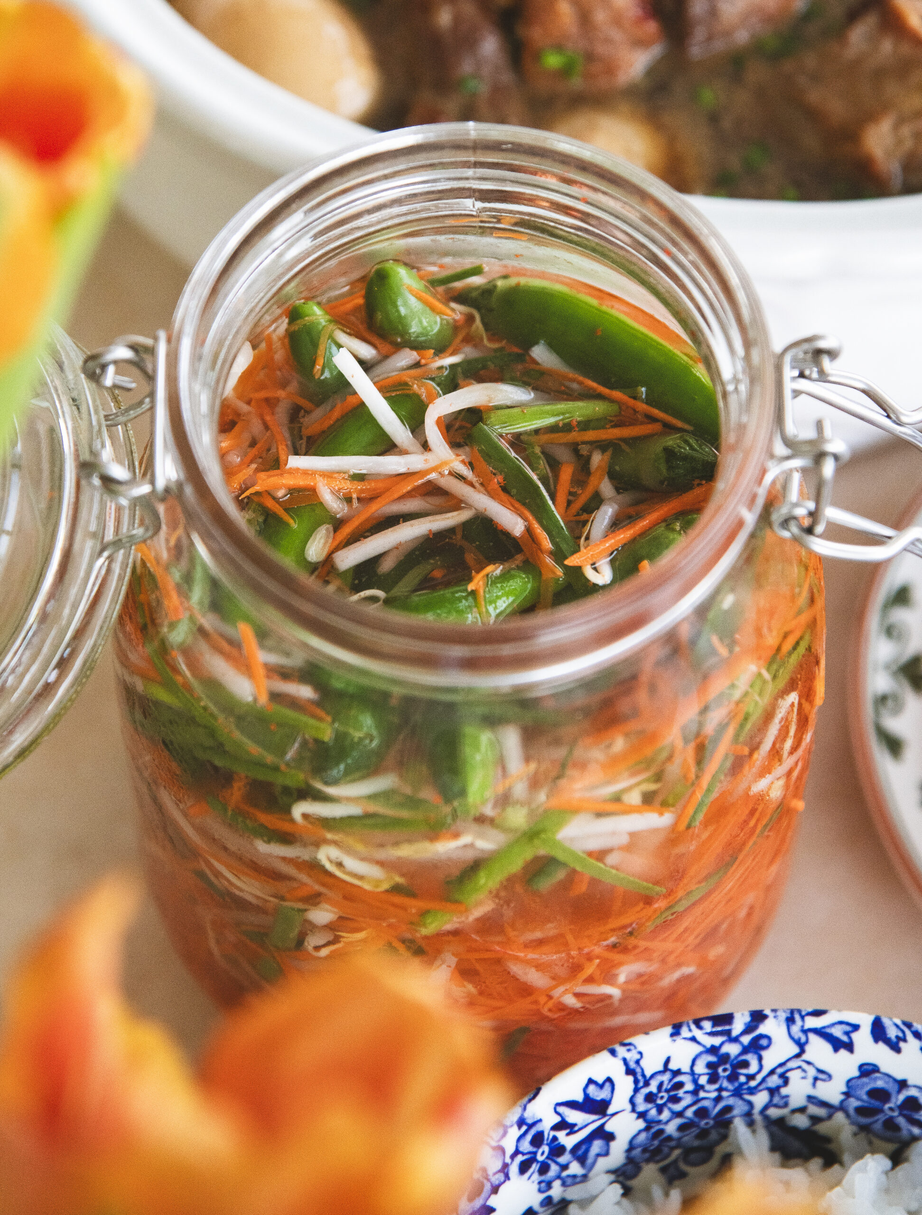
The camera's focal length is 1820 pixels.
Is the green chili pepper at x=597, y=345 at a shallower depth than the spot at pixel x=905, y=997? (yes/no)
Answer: Yes.
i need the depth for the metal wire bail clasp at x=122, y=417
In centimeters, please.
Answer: 31.4 centimeters.
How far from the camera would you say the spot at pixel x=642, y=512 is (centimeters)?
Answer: 32.1 centimeters.
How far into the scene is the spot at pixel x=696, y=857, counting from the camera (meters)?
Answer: 0.316 meters.
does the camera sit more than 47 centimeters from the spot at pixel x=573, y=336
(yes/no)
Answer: No.
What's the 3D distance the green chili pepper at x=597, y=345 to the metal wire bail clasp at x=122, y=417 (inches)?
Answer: 3.4 inches.
